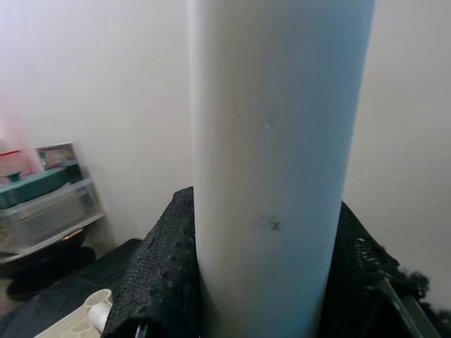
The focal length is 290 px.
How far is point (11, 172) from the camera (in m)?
0.975
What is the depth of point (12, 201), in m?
0.798
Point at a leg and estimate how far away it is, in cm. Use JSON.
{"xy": [274, 176], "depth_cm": 5.5}
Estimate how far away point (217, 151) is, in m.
0.057
